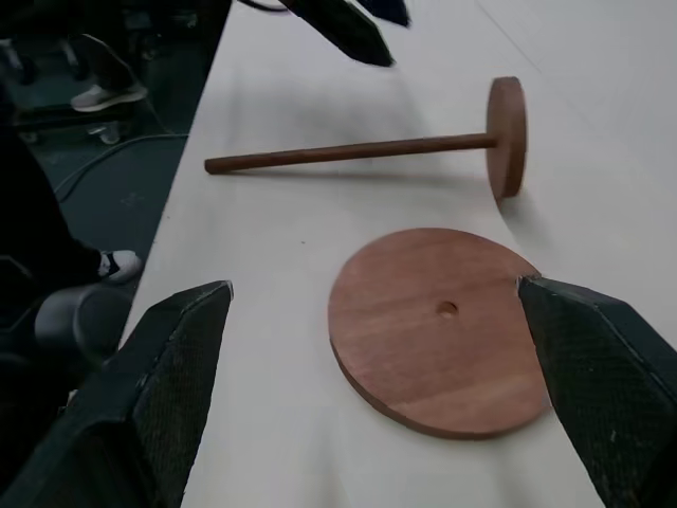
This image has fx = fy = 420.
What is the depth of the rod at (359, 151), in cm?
32.8
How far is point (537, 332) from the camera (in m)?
0.094
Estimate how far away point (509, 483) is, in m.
0.187
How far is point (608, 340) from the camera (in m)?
0.069
